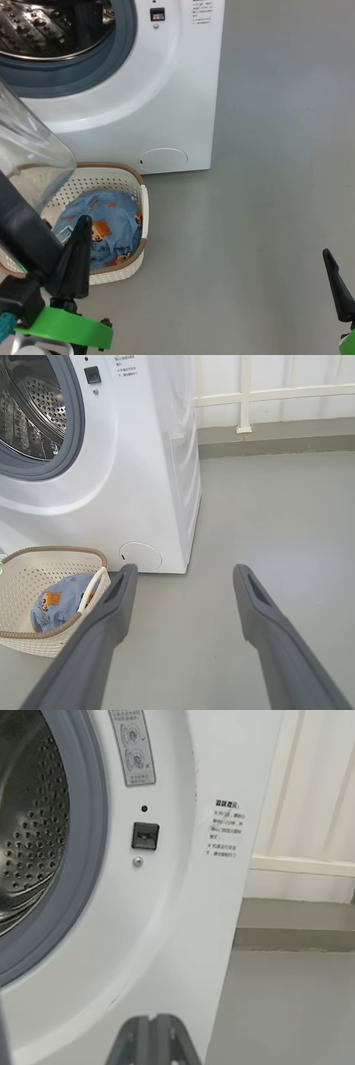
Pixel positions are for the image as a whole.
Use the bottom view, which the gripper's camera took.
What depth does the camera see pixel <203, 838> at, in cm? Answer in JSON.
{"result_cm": 42.0}
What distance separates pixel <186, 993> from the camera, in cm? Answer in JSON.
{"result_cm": 46.8}
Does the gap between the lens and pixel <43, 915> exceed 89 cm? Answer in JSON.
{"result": false}
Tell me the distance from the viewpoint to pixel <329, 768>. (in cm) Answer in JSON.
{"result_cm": 147.5}
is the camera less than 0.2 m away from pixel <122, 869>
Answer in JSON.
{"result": false}
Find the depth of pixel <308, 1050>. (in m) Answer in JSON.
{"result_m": 0.980}
